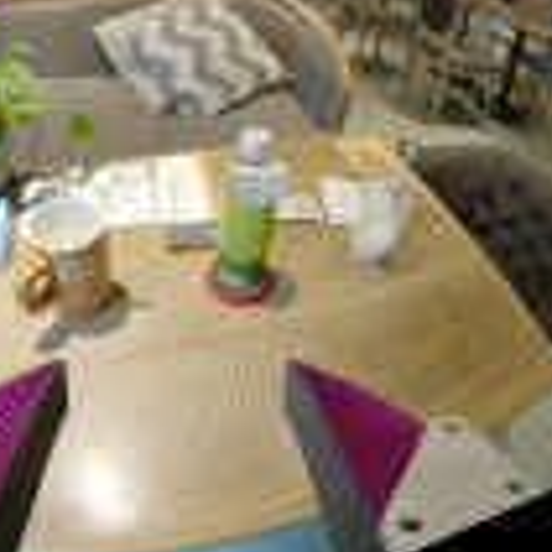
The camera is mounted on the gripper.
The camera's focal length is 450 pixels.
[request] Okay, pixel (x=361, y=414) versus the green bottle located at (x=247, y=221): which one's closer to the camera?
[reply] Pixel (x=361, y=414).
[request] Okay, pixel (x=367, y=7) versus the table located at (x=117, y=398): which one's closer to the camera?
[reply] The table located at (x=117, y=398).
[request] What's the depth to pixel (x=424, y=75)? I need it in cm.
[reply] About 321.5 centimeters.
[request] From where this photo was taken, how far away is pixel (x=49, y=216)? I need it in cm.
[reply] About 46.2 centimeters.
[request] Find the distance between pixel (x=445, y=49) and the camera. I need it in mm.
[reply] About 2254 millimeters.
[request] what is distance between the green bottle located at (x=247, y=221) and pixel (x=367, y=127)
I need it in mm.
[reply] About 2198 millimeters.
